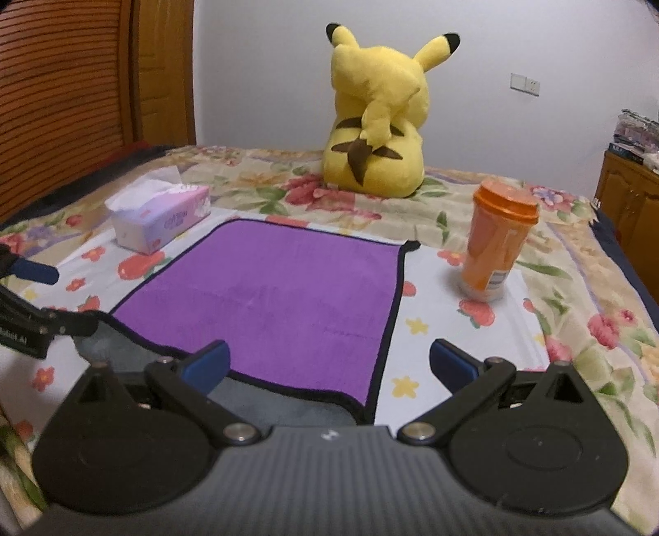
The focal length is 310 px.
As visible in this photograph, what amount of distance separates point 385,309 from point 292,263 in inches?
5.24

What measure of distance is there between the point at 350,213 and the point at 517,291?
33.6 centimetres

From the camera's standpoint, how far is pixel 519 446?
1.76 inches

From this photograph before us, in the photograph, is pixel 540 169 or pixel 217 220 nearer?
pixel 217 220

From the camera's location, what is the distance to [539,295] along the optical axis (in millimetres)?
374

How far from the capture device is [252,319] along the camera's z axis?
11.61 inches

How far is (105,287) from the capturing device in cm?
31.7

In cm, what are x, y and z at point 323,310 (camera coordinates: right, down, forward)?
(-0.9, 4.1, 31.3)

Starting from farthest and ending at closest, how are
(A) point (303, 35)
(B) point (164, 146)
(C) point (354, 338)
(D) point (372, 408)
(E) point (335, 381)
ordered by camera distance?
(A) point (303, 35)
(B) point (164, 146)
(C) point (354, 338)
(E) point (335, 381)
(D) point (372, 408)

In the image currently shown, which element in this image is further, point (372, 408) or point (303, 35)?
point (303, 35)

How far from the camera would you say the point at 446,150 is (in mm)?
1456

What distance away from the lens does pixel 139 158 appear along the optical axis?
2.510ft

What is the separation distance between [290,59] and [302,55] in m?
0.074

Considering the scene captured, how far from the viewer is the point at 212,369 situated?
0.111m

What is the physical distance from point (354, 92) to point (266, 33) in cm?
131.3

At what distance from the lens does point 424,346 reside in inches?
11.12

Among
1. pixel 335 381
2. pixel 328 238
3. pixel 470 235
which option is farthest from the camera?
pixel 328 238

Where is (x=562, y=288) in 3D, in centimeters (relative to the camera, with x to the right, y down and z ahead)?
(37.5, 2.9, 39.2)

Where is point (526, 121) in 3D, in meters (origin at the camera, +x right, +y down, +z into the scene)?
(1.015, -0.784, 1.220)

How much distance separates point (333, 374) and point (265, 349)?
2.58 inches

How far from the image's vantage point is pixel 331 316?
306 millimetres

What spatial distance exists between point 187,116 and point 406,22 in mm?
1426

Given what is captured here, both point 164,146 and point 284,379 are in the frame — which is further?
point 164,146
